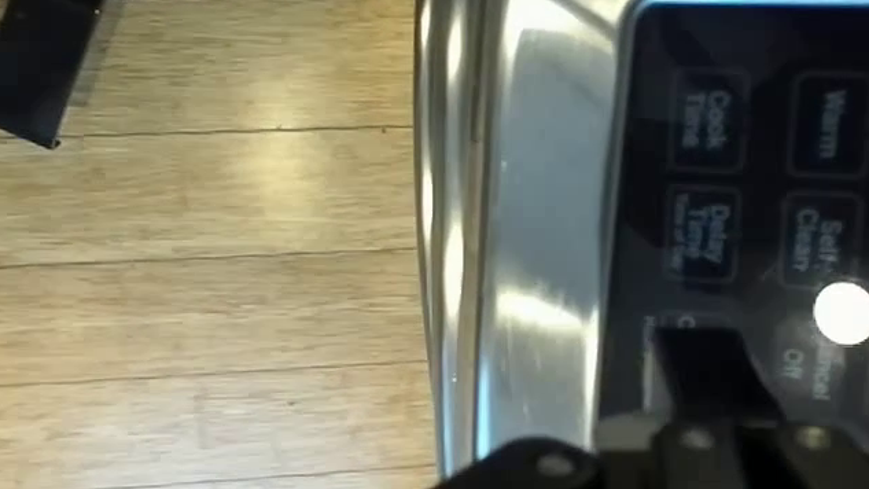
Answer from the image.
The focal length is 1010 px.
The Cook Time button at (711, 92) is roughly 0.014 m across.
